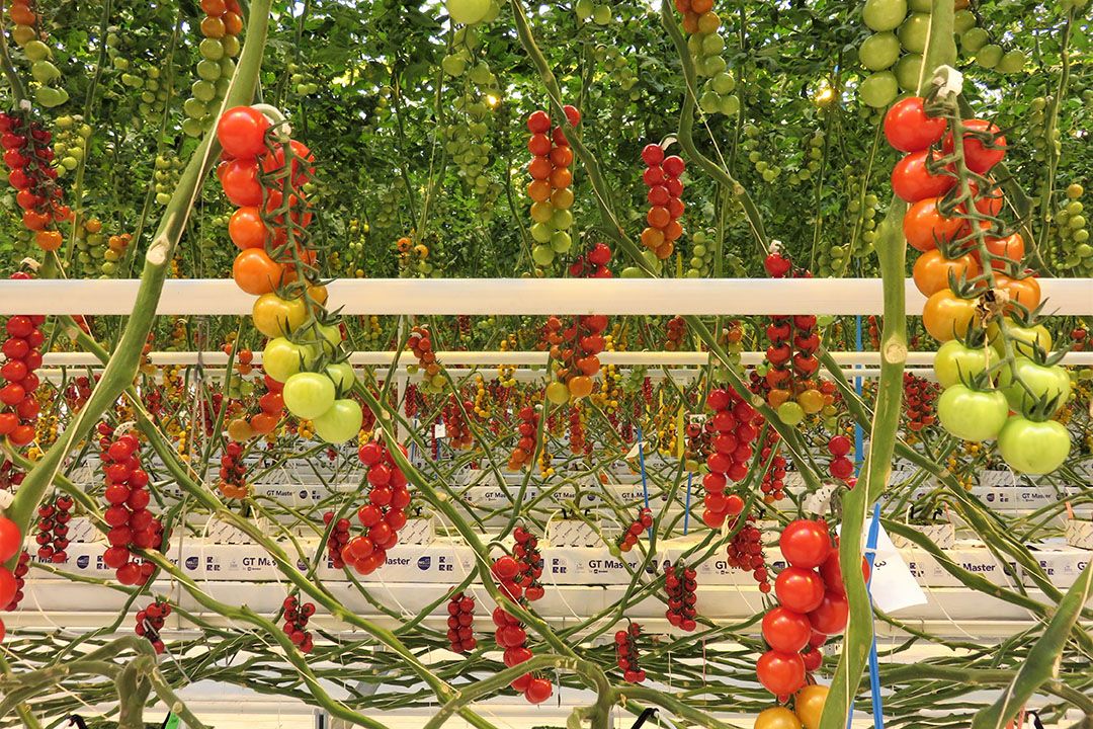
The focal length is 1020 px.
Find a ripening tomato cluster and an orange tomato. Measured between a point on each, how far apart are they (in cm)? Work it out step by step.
Ripening tomato cluster: at (963, 311), depth ≈ 56.6 cm
Orange tomato: at (940, 270), depth ≈ 57.9 cm
Difference in the image plane ≈ 2.5 cm
Depth difference = 57.9 - 56.6 = 1.3 cm
Total distance = √(difference in the image plane² + depth difference²) = √(2.5² + 1.3²) = 2.8 cm
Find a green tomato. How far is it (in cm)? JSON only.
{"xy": [1034, 384], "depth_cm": 56.1}
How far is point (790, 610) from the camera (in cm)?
69.8
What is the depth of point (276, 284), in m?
0.662
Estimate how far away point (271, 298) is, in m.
0.657
